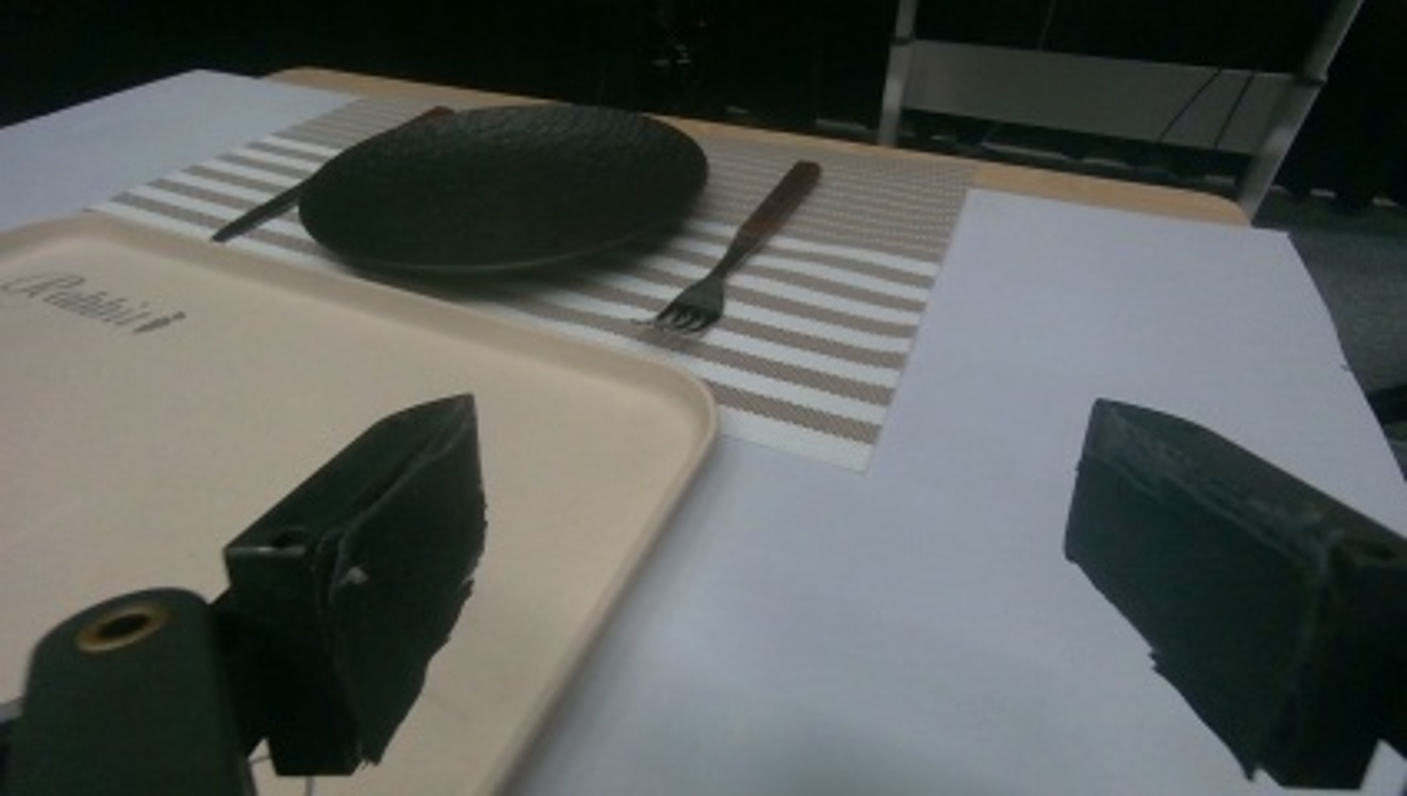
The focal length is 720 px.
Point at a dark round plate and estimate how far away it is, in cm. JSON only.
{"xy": [519, 187], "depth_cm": 40.0}
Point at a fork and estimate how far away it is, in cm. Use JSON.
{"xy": [691, 313], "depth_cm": 31.2}
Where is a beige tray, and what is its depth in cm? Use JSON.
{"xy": [204, 363], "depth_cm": 28.6}
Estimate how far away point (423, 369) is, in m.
0.281
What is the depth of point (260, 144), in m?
0.479
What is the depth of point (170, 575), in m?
0.207
